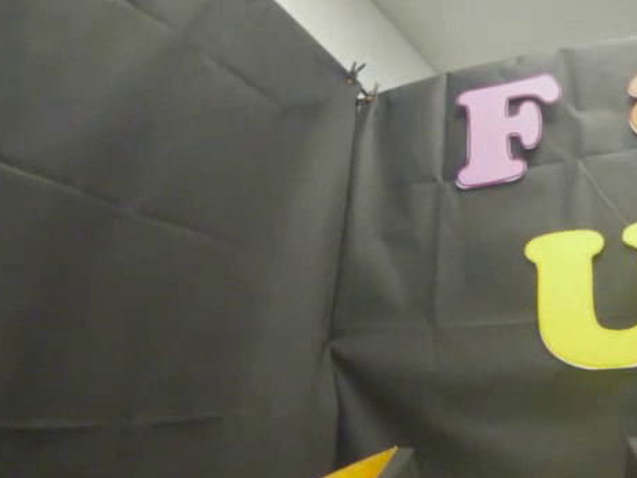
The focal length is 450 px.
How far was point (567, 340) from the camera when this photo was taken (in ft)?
2.421

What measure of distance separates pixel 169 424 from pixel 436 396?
1.897 ft

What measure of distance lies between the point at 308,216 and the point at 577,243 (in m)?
0.671

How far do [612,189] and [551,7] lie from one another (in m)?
1.754

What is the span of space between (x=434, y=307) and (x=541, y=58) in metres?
0.865

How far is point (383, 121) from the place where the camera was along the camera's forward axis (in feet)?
4.480

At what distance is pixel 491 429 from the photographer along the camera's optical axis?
2.597 ft

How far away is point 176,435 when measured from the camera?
740mm

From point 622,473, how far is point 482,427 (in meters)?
0.318

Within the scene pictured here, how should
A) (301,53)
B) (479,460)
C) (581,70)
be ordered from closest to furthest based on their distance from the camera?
(479,460), (581,70), (301,53)

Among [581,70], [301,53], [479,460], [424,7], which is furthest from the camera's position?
[424,7]

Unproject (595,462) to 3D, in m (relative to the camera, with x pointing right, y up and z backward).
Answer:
(0.489, -0.509, -0.630)

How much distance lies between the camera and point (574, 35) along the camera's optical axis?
1.941 meters

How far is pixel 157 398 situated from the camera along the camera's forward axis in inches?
29.20

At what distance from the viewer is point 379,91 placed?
151.9 centimetres

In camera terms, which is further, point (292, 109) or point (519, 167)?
point (292, 109)

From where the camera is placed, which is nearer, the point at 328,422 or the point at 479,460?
the point at 479,460

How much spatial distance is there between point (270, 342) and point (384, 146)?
2.394 ft

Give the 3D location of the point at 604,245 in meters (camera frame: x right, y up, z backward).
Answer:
(0.572, -0.013, -0.752)

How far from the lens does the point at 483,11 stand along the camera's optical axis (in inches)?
79.97

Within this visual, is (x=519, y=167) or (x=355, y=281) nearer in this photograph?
(x=519, y=167)

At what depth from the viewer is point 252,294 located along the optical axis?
977 mm

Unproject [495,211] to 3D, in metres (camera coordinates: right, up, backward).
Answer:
(0.409, 0.075, -0.961)
